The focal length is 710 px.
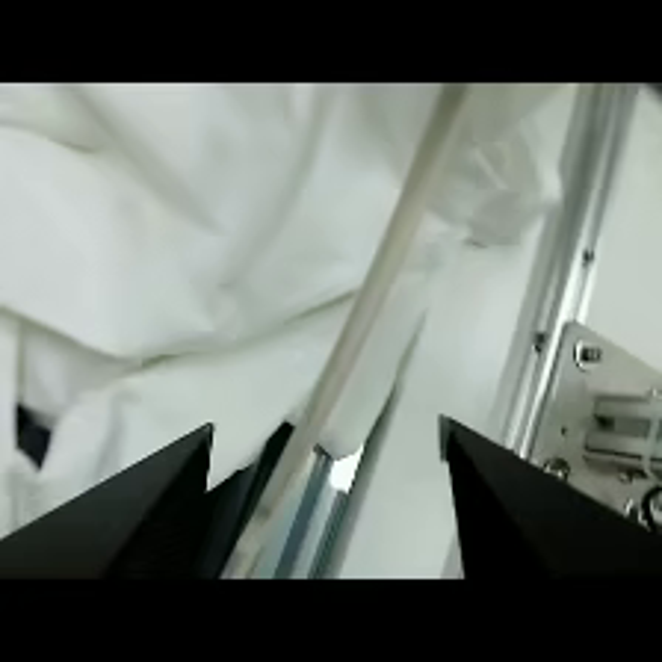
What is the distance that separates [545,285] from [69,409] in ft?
0.915

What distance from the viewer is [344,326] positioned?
0.350 meters

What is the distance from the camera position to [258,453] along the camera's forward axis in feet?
1.081

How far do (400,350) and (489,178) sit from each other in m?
0.098

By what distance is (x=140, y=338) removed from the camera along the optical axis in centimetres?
26.9

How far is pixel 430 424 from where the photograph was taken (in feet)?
1.260

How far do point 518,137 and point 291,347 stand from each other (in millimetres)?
158

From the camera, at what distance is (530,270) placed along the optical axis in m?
0.415

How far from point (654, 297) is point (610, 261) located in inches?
1.89

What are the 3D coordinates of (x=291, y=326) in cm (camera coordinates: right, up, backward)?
(-0.9, 0.7, -34.1)

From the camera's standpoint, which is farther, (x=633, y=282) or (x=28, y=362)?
(x=633, y=282)

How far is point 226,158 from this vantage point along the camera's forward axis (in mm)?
256

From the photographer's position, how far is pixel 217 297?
27.7cm

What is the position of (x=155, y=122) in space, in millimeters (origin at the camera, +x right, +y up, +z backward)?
(-53, 76, -247)

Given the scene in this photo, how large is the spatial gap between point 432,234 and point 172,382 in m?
0.156

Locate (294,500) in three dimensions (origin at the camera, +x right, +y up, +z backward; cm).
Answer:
(-0.7, -7.9, -35.4)

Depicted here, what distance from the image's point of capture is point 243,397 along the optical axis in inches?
12.94

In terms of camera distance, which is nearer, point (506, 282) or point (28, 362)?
point (28, 362)

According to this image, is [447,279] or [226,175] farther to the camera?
[447,279]

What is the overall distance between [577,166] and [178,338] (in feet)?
0.914

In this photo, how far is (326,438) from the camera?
1.156 ft
